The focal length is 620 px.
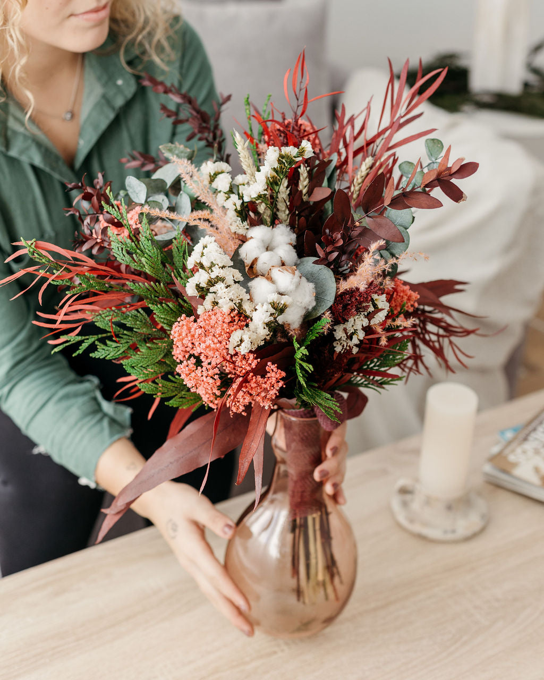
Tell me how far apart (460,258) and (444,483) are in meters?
0.80

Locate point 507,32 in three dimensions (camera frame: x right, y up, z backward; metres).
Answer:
(0.86, 1.13, -2.29)

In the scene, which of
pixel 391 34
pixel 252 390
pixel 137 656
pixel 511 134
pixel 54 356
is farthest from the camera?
pixel 391 34

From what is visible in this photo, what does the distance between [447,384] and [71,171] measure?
0.64 meters

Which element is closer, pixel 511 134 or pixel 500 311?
pixel 500 311

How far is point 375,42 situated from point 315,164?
8.42 feet

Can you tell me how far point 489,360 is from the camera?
150 centimetres

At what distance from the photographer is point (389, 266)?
43 centimetres

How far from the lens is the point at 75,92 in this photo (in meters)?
0.98

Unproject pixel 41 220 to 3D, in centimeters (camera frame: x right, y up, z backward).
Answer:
(-34, 18, -92)

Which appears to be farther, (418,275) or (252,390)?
(418,275)

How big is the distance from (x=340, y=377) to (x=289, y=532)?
18cm

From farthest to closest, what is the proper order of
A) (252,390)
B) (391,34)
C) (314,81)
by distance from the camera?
1. (391,34)
2. (314,81)
3. (252,390)

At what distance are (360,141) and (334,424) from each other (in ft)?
3.82

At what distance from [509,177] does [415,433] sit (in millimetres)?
616

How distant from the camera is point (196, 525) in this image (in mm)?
654

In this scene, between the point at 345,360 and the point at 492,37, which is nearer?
the point at 345,360

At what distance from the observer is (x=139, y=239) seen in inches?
17.6

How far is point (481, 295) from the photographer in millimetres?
1424

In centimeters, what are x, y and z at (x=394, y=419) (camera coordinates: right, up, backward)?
(29, -19, -150)

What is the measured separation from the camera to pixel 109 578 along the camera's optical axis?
71cm

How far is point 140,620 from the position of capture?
25.9 inches

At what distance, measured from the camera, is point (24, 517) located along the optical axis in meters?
0.98
